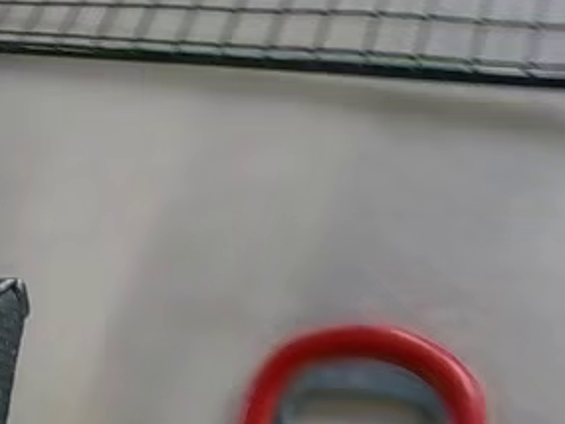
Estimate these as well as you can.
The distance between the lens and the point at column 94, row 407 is 6.6 in.
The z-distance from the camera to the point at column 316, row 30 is 8.3 in.
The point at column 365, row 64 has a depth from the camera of 7.9 in.
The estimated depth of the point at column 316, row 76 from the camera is 8.1 in.
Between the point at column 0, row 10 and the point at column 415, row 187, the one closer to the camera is the point at column 415, row 187.
